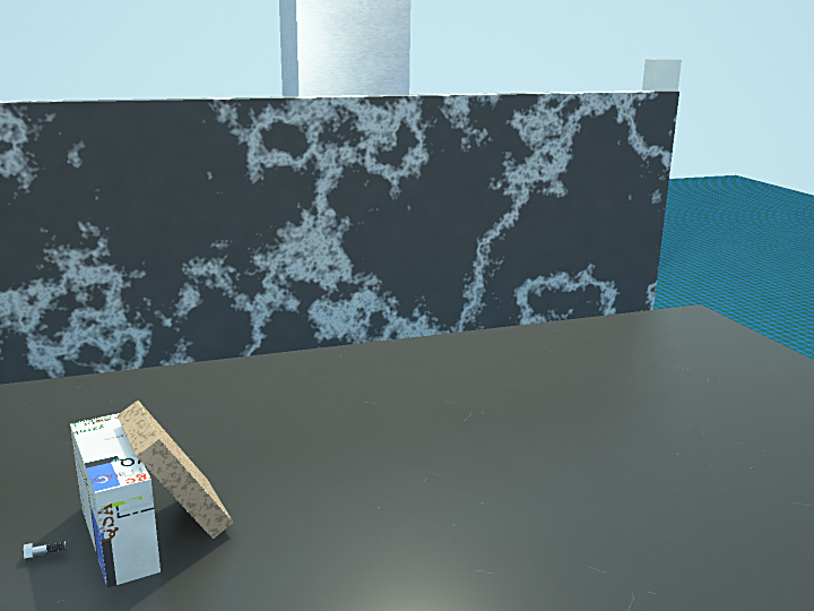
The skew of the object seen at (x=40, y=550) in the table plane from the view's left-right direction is 21 degrees.
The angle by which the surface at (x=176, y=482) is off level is 90 degrees.
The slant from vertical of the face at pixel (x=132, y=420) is 60 degrees.
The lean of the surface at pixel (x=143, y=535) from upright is 0 degrees.
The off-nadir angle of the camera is 71 degrees.
